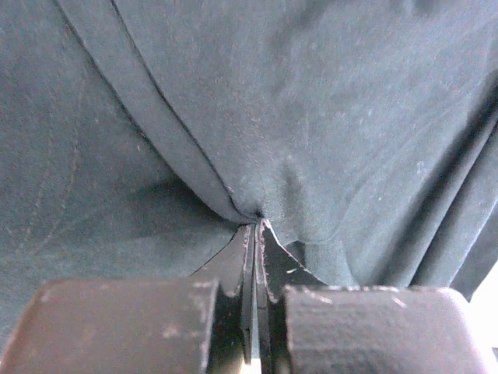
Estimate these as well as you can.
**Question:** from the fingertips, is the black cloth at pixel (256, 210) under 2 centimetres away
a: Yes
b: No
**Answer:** a

